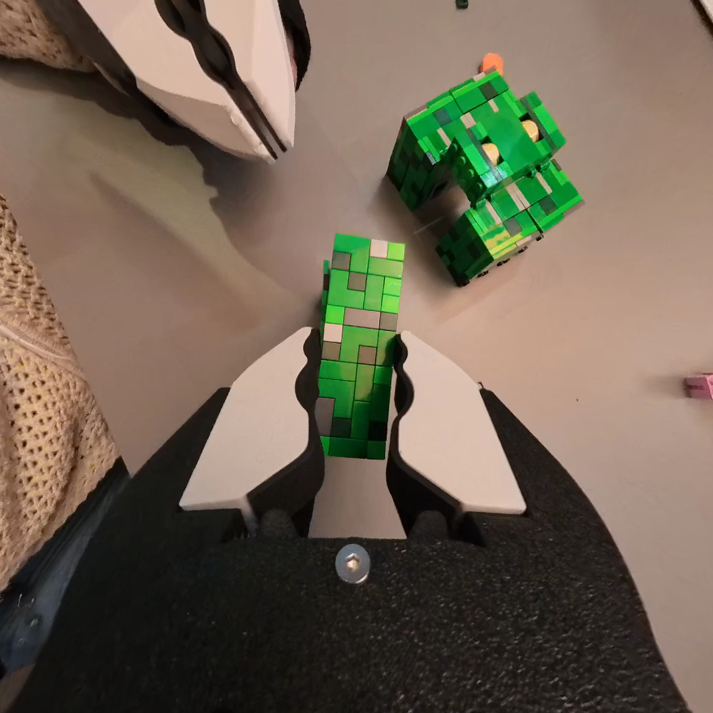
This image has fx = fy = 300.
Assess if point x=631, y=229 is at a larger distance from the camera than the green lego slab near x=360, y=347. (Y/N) Y
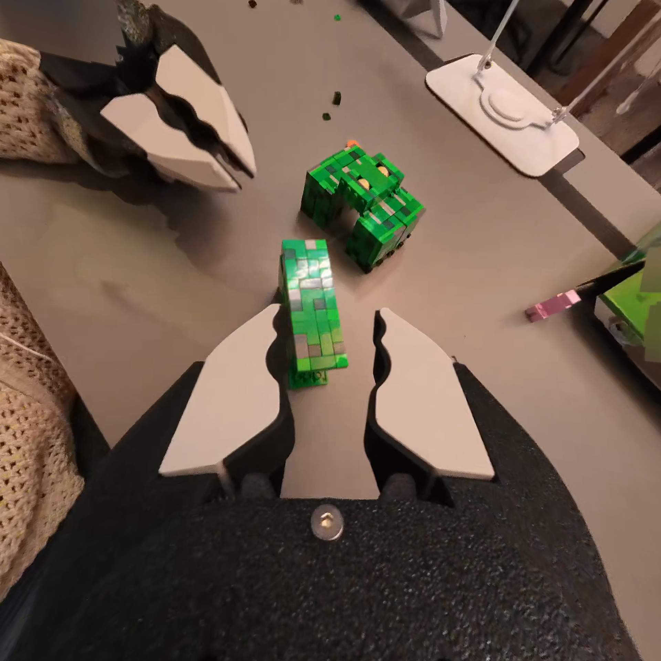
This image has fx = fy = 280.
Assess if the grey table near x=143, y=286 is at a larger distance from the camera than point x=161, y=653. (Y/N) Y
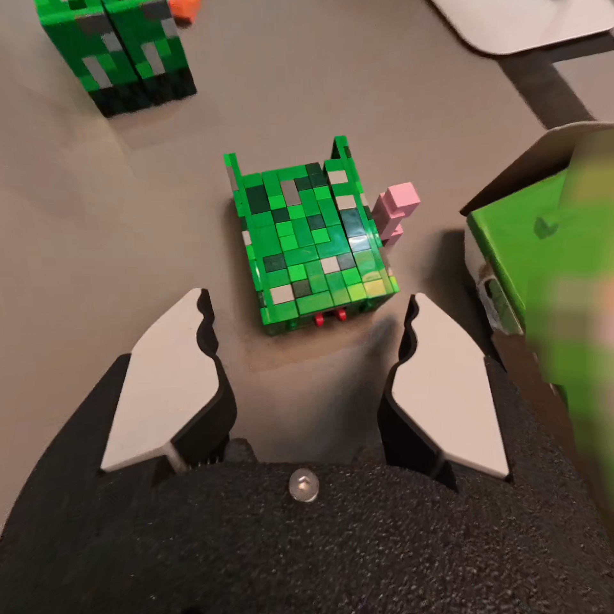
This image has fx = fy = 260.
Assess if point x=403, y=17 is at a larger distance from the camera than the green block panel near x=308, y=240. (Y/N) Y
